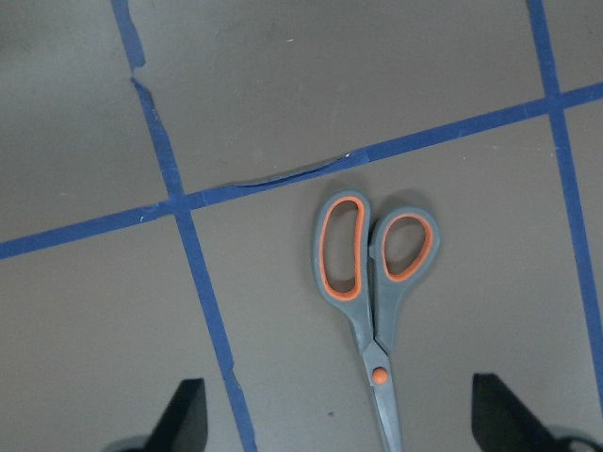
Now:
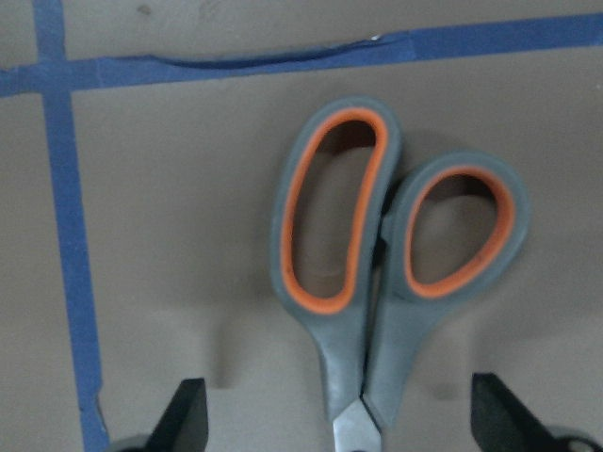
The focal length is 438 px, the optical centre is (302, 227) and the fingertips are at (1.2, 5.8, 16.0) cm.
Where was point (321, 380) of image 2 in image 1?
[351, 335]
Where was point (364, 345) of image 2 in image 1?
[371, 311]
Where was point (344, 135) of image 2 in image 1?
[340, 208]
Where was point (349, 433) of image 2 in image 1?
[371, 359]
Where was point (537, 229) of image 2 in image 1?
[445, 238]
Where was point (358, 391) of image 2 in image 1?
[372, 336]
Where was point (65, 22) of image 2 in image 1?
[180, 175]
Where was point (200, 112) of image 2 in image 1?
[262, 209]
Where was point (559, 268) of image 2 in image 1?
[460, 254]
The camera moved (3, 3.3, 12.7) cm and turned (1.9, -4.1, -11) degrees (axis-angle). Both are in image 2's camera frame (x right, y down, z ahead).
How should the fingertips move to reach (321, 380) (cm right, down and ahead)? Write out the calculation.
Same point in image 1: (351, 335)
Lens distortion: small
With the camera's turn undone = (351, 335) rotated by (-1.9, 4.1, 11) degrees = (360, 362)
Parallax in x = 360 - 321 = 39 px
Pixels from centre = 360 - 302 = 58 px
Depth = (focal length * move right - pixels from centre * move ahead) / parallax = (438 * 3 - 58 * 12.7) / 39 = (1314 - 736.6) / 39 = 577.4 / 39 = 14.8 cm
Right of the camera = (x - centre x) * depth / focal length = (321 - 302) * 14.8 / 438 = 0.6 cm
Down from the camera = (y - centre y) * depth / focal length = (380 - 227) * 14.8 / 438 = 5.2 cm
Offset = (right, down, depth) - fingertips = (0.6, 5.2, 14.8) - (1.2, 5.8, 16.0) = (-0.6, -0.6, -1.2) cm
Between the fingers? yes
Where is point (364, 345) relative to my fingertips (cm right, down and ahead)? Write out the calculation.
Same point in image 1: (371, 311)
Lens distortion: small, but the shift is too small to rely on once the turn is undone
Depth ~ 14.1 cm
Right of the camera = (x - centre x) * depth / focal length = (364 - 302) * 14.1 / 438 = 2.0 cm
Down from the camera = (y - centre y) * depth / focal length = (345 - 227) * 14.1 / 438 = 3.8 cm
Offset = (right, down, depth) - fingertips = (2.0, 3.8, 14.1) - (1.2, 5.8, 16.0) = (0.8, -2.0, -1.9) cm
Between the fingers? no
